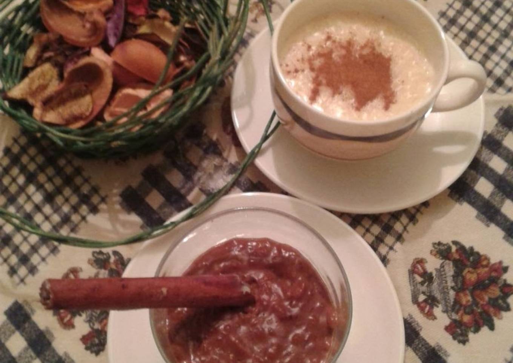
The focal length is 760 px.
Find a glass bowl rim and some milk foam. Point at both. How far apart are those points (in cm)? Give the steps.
Glass bowl rim: at (282, 214), depth ≈ 40.1 cm
Milk foam: at (360, 32), depth ≈ 41.8 cm
Offset across the image ≈ 10.9 cm
Depth offset = 41.8 − 40.1 = 1.7 cm
Total distance = √(offset across the image² + depth offset²) = √(10.9² + 1.7²) = 11.0 cm
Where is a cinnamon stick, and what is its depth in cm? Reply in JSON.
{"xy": [145, 293], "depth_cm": 34.0}
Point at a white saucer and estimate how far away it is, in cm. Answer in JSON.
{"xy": [363, 176], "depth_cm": 42.0}
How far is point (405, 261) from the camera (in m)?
0.415
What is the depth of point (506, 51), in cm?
46.2
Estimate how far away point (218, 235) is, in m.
0.412
